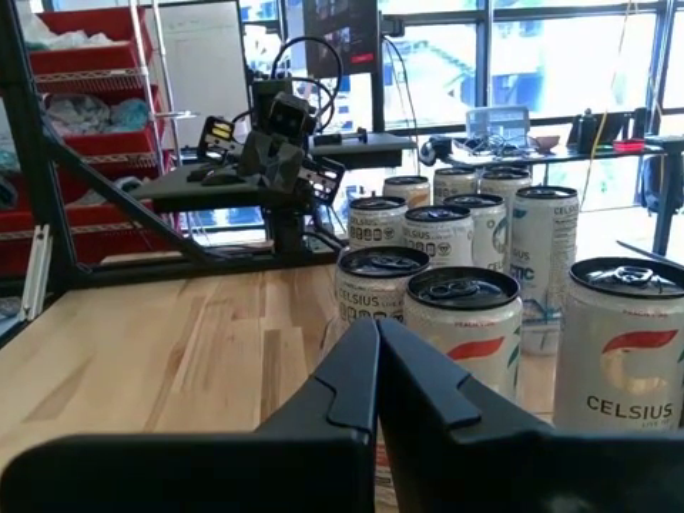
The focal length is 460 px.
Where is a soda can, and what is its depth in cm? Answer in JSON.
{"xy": [545, 207], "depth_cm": 40.6}
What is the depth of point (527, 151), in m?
2.545
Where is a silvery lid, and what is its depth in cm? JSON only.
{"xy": [636, 278], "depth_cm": 21.7}
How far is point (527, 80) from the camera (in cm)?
363.2
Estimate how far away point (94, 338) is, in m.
0.563
